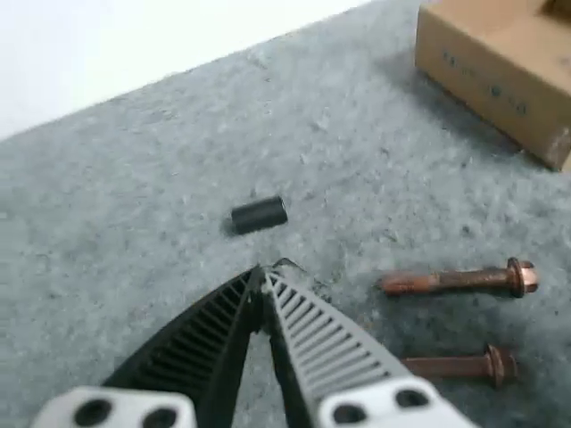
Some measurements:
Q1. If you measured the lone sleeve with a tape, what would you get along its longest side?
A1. Roughly 34mm

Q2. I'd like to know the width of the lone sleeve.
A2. Roughly 18mm

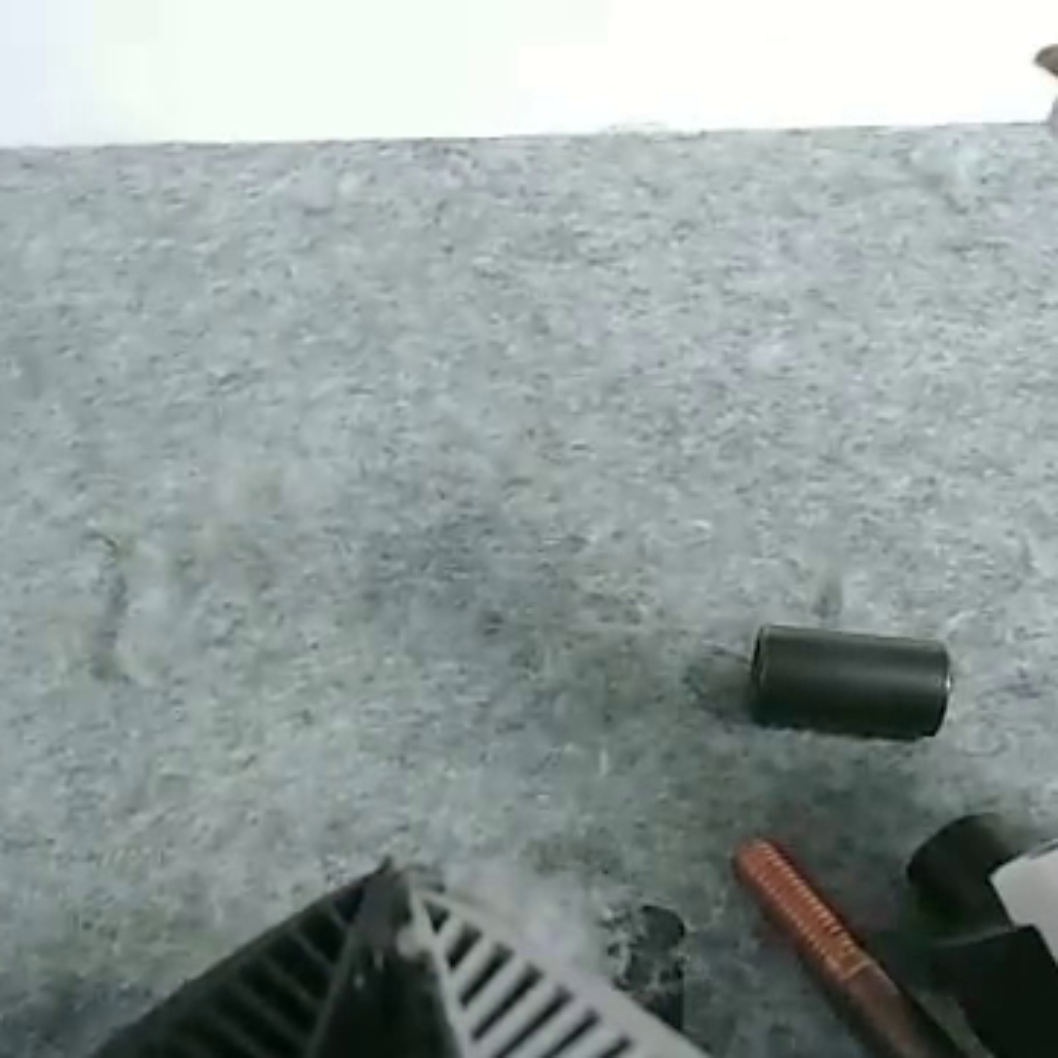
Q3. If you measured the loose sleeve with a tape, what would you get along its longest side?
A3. Roughly 35mm

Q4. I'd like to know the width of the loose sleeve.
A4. Roughly 18mm

